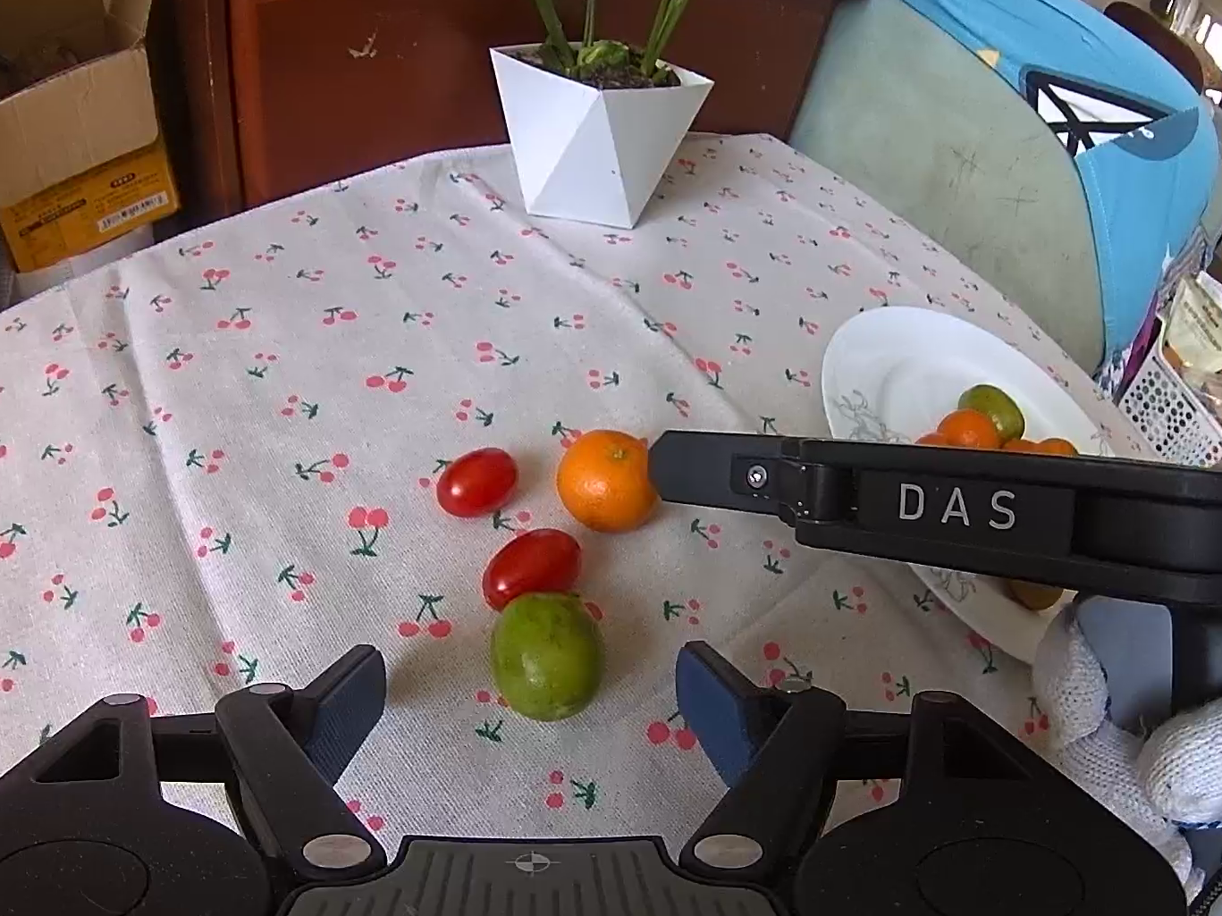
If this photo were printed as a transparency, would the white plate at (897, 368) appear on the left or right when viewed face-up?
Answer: Right.
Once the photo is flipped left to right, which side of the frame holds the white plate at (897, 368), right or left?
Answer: Left.
